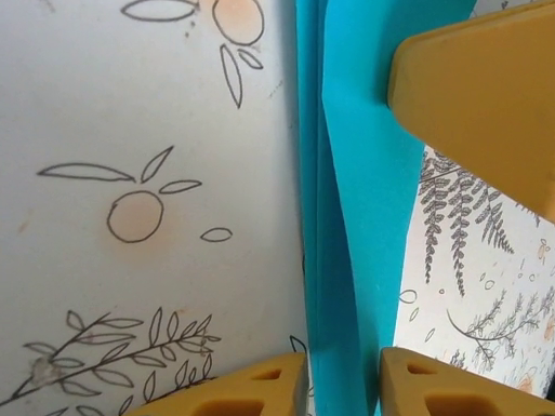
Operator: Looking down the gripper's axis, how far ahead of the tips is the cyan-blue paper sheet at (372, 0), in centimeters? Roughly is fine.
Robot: 2 cm
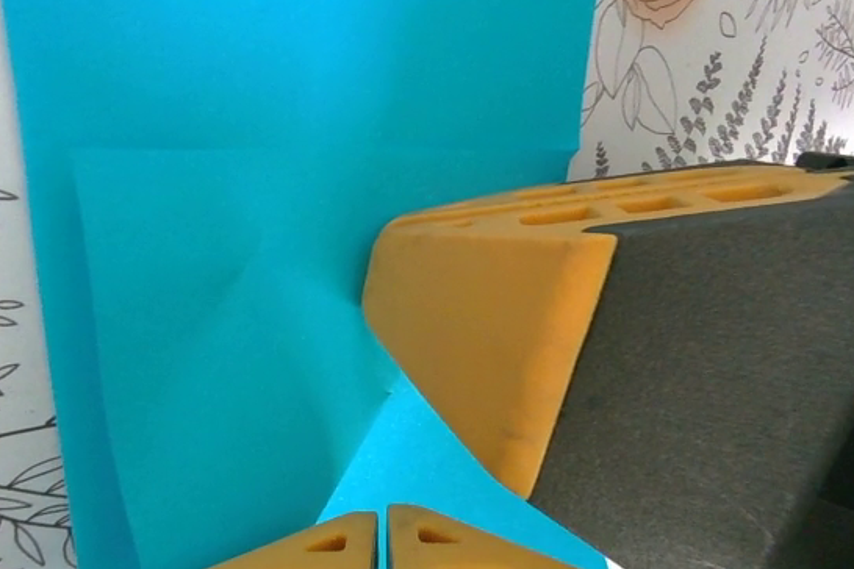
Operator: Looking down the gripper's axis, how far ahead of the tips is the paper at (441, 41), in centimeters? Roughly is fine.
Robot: 3 cm
